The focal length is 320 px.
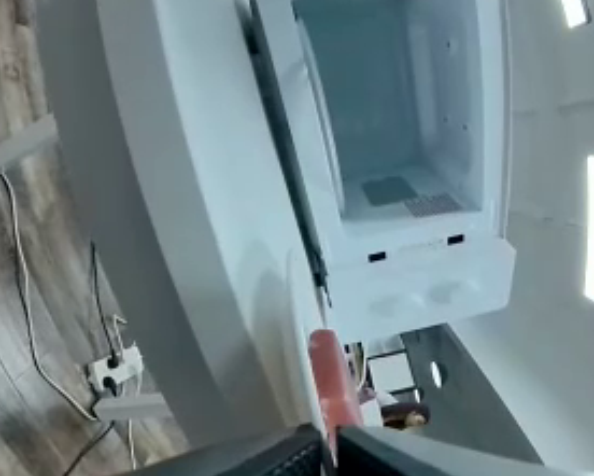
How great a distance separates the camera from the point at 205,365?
12.1 centimetres

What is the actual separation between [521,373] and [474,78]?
362.1cm

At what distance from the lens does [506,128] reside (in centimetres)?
30.3

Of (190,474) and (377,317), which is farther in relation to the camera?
(377,317)

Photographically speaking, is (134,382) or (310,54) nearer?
(310,54)

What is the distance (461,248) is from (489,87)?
19.1 cm

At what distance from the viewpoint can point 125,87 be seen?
100 millimetres

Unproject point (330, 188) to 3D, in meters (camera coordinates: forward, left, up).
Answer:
(0.343, -0.035, 0.053)

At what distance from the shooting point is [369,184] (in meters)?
0.515

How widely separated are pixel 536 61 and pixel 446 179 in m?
4.277

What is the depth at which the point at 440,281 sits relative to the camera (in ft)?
1.194

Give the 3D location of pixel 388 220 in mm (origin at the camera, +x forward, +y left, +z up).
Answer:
(394, -114, 22)

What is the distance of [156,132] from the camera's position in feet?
0.340

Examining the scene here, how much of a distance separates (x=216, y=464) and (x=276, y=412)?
0.063 metres

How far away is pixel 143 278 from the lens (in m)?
0.119

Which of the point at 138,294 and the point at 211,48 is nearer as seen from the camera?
the point at 138,294

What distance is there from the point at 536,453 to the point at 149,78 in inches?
126.84

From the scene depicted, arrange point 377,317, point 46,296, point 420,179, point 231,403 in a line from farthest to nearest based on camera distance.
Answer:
point 46,296 → point 420,179 → point 377,317 → point 231,403

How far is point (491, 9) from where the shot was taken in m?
0.249

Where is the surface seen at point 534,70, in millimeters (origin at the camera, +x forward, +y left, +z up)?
(3160, -2859, 2136)

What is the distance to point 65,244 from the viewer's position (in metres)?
0.843

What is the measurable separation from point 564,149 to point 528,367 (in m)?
2.518

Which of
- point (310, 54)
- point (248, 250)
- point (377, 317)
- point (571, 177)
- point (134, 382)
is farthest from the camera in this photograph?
point (571, 177)
